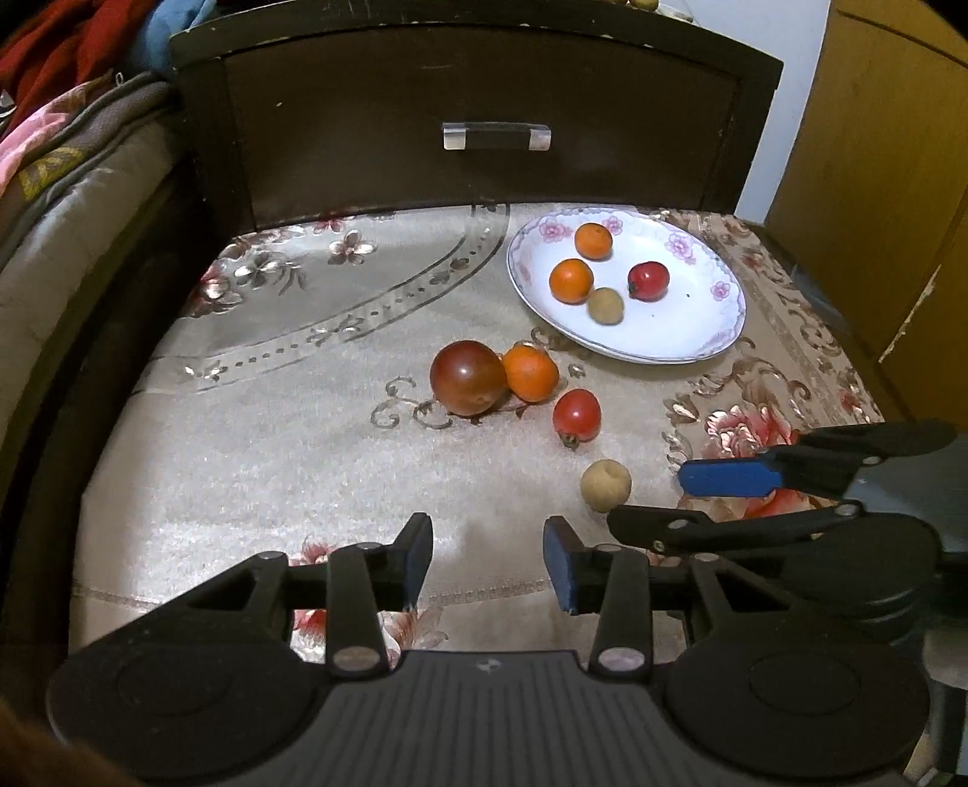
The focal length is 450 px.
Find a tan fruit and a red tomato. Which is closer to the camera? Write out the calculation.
Tan fruit: pixel (605, 485), depth ~ 22.0 cm
Red tomato: pixel (576, 413), depth ~ 24.4 cm
Depths: 22.0 < 24.4
Closer to the camera: tan fruit
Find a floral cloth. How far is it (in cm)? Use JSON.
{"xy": [291, 448], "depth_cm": 24.2}
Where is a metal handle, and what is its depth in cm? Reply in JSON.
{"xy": [497, 135], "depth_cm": 31.5}
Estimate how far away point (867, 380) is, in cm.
61.1
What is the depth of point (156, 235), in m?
0.28
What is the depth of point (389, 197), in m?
0.36
